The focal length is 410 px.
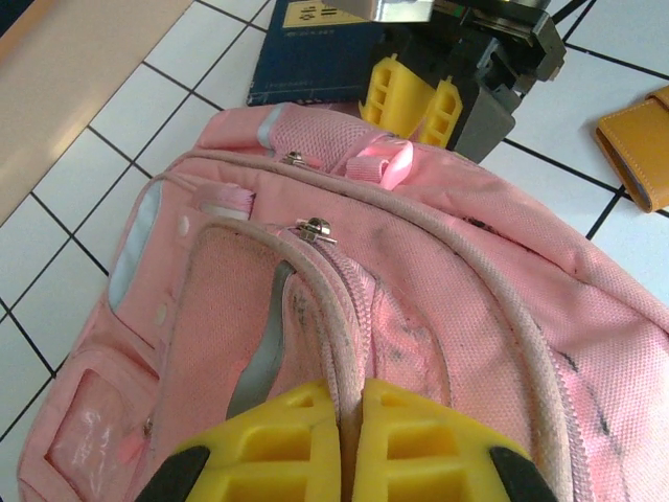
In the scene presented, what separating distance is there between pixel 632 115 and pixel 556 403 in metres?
0.296

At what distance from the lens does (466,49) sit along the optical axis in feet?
0.683

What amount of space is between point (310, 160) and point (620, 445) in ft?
0.602

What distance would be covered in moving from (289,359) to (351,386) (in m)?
0.031

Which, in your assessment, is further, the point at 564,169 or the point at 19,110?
the point at 19,110

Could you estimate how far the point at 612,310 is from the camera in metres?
0.119

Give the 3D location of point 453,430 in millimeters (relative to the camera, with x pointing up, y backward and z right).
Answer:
(-29, -67, 20)

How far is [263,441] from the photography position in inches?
2.69

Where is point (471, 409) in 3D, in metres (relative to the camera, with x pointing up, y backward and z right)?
(-0.037, -0.097, 0.033)

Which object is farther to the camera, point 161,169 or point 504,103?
point 161,169

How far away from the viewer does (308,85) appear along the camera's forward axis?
37.7 cm

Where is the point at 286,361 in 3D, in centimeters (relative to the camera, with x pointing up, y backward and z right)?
(-2.9, -11.0, -1.2)

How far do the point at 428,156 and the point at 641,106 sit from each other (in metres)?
0.216

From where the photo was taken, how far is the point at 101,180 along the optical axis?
44.3cm

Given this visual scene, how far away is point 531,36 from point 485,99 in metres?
0.034

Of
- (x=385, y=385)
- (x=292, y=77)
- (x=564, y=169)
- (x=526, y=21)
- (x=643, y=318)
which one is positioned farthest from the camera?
(x=292, y=77)

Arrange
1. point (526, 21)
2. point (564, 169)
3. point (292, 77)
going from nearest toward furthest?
point (526, 21) → point (564, 169) → point (292, 77)

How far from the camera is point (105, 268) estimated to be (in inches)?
15.90

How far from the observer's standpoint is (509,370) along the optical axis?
0.319 ft

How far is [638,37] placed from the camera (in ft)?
1.060

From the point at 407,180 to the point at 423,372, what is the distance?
0.110 metres

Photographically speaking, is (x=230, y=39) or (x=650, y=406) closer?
(x=650, y=406)

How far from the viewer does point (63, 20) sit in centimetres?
41.0
